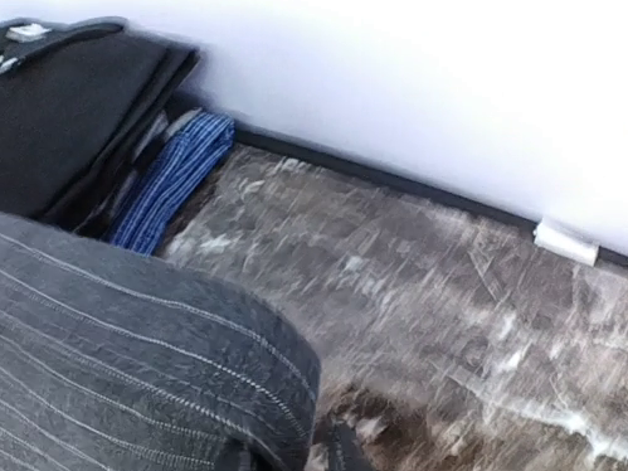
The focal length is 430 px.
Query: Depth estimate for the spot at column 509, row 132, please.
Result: It's about 28.1 centimeters away.
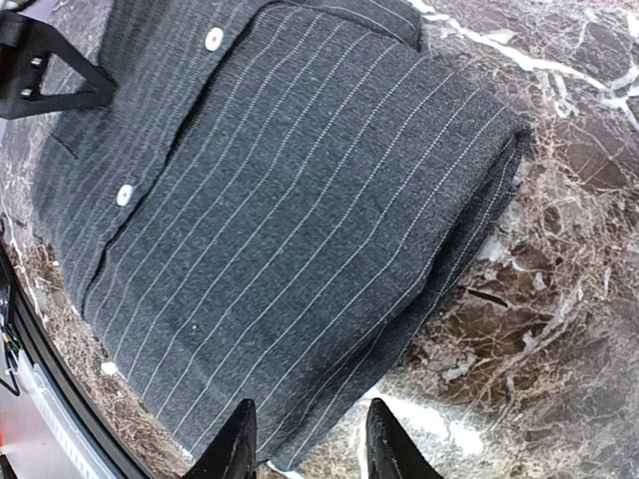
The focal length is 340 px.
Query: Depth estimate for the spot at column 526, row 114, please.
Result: It's about 11.5 centimeters away.
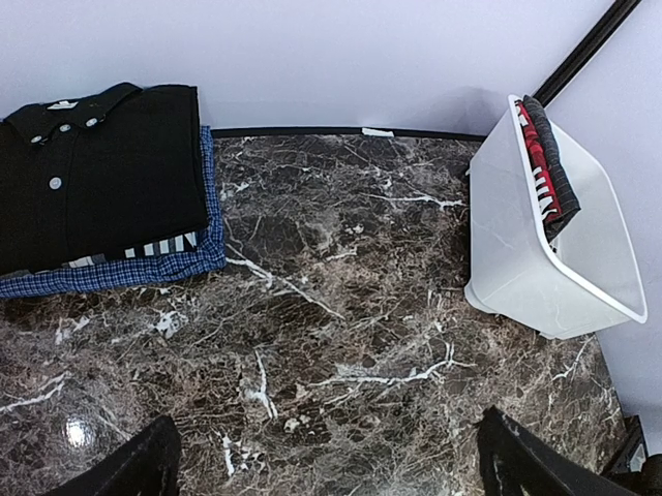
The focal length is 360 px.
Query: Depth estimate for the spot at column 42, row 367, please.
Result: It's about 25.9 centimeters away.
